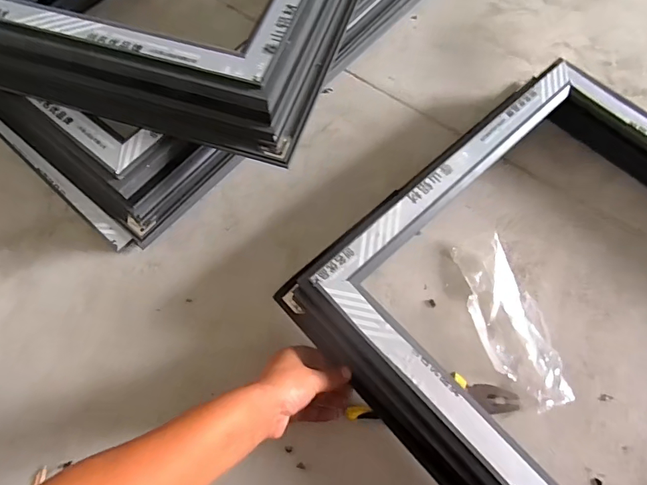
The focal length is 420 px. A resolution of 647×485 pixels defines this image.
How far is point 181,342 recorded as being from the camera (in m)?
0.527

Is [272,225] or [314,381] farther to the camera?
[272,225]

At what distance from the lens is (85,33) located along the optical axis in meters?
0.407

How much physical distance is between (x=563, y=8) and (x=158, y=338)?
2.825ft

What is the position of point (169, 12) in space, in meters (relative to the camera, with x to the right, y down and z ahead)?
(-0.271, -0.405, 0.722)

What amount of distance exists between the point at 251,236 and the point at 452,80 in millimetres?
414

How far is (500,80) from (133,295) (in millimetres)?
640

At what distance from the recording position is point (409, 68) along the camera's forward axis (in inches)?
27.57

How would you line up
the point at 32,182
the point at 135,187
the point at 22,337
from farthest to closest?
the point at 32,182 > the point at 22,337 > the point at 135,187

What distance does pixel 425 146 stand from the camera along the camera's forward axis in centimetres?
63.3

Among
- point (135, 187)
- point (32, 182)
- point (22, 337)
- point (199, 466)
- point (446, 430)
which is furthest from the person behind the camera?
point (32, 182)

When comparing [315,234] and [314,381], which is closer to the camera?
[314,381]

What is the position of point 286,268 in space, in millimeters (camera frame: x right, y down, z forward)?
(-50, 35, 565)

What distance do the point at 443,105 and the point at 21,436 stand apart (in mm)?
717

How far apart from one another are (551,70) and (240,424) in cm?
59.1

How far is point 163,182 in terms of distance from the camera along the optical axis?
49.0cm

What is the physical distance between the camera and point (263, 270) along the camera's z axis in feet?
1.847

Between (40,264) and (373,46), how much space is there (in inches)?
24.09

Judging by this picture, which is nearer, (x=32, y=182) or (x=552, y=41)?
(x=32, y=182)

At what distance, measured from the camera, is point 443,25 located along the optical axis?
0.739m

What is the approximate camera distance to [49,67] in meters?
0.459

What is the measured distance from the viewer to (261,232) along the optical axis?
0.586 meters

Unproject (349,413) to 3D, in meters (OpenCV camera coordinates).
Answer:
(0.029, 0.194, 0.487)
